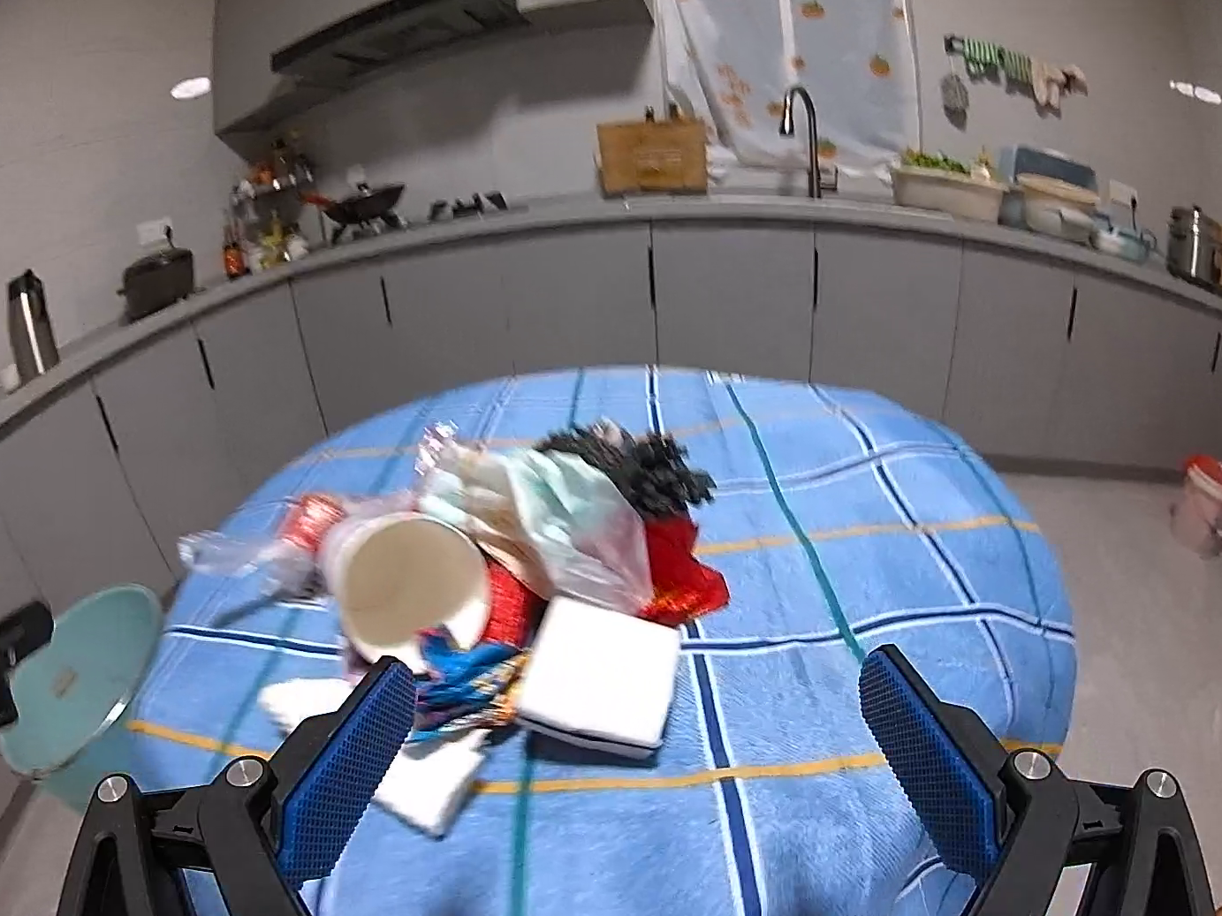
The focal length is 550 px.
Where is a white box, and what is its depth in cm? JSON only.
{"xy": [599, 677], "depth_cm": 20.3}
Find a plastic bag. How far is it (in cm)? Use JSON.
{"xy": [550, 523], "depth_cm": 22.8}
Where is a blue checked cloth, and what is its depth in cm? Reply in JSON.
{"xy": [904, 541], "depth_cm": 30.4}
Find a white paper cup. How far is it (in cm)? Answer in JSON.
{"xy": [405, 585], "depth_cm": 21.7}
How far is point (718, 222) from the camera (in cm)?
125.6
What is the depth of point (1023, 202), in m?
1.149
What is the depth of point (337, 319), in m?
1.563
